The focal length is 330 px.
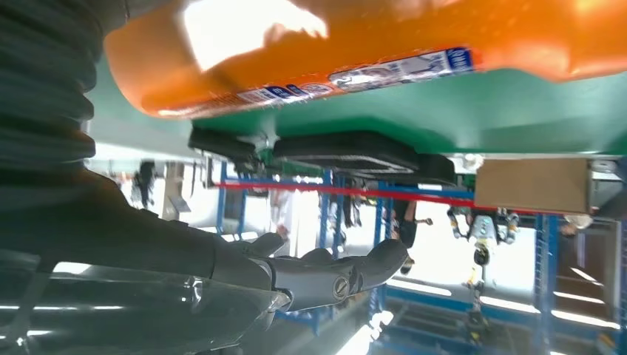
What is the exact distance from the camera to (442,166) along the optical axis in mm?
825

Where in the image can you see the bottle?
[356,44]
